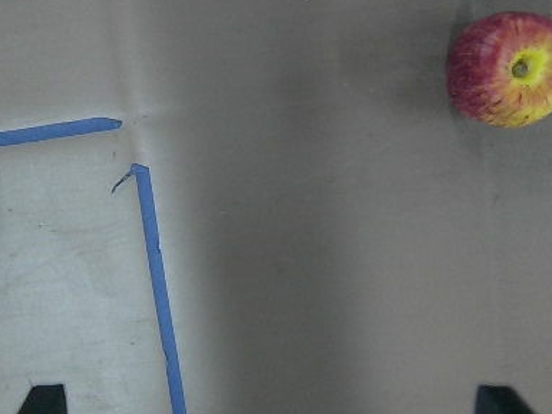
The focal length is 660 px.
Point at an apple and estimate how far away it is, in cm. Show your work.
Pixel: (508, 60)
Opposite edges: (507, 12), (507, 126)
Size in the image = 126 - 12 = 114 px
True size: about 6.8 cm
Distance = focal length * true size / size in the image = 660 * 6.8 / 114 = 39.4 cm
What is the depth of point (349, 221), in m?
0.465
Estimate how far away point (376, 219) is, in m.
0.465
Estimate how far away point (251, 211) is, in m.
0.463
